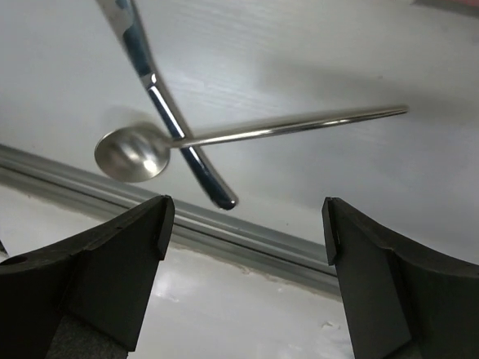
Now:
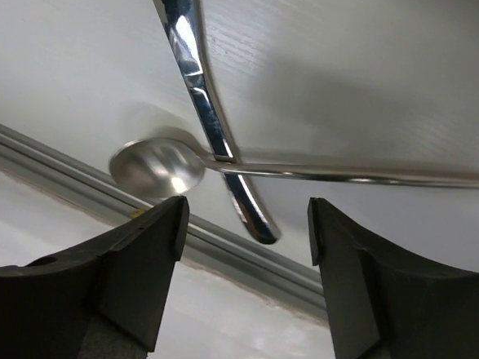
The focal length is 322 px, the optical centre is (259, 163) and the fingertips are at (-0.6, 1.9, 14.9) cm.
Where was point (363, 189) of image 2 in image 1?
[287, 139]
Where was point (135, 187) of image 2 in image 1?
[116, 170]
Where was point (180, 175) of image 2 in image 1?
[149, 157]
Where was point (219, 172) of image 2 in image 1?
[177, 149]
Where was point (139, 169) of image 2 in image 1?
[116, 155]
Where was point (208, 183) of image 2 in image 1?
[174, 163]
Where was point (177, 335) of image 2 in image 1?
[181, 331]
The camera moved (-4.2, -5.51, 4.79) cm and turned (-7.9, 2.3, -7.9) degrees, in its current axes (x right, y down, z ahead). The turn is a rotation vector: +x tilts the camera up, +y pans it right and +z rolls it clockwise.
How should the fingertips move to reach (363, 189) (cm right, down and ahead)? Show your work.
Match in image 1: (287, 139)
Lens distortion: small
Without the rotation = (287, 139) rotated by (7.9, -2.3, 7.9) degrees = (281, 97)
Parallax in y = 97 - 189 = -92 px
Pixels from centre = 97 - 163 = -66 px
Depth = (focal length · move down - pixels from centre · move ahead) / parallax = (322 · (-5.51) - (-66) · 4.79) / (-92) = (-1774.22 - (-316.14)) / (-92) = -1458.08 / (-92) = 15.8 cm
Right of the camera = (x - centre x) · depth / focal length = (363 - 259) · 15.8 / 322 = 5.1 cm
Down from the camera = (y - centre y) · depth / focal length = (189 - 163) · 15.8 / 322 = 1.3 cm
From the fingertips = (right, down, depth) - fingertips = (5.1, 1.3, 15.8) - (-0.6, 1.9, 14.9) = (5.7, -0.6, 0.9) cm
Between the fingers? no
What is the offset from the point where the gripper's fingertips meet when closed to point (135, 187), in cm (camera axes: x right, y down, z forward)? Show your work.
Match in image 1: (116, 170)
Lens distortion: small
Without the rotation = (116, 170) rotated by (7.9, -2.3, 7.9) degrees = (102, 104)
Parallax in y = 104 - 187 = -83 px
Pixels from centre = 104 - 163 = -59 px
Depth = (focal length · move down - pixels from centre · move ahead) / parallax = (322 · (-5.51) - (-59) · 4.79) / (-83) = (-1774.22 - (-282.61)) / (-83) = -1491.61 / (-83) = 18.0 cm
Right of the camera = (x - centre x) · depth / focal length = (135 - 259) · 18.0 / 322 = -6.9 cm
Down from the camera = (y - centre y) · depth / focal length = (187 - 163) · 18.0 / 322 = 1.3 cm
From the fingertips = (right, down, depth) - fingertips = (-6.9, 1.3, 18.0) - (-0.6, 1.9, 14.9) = (-6.3, -0.6, 3.1) cm
Between the fingers? no
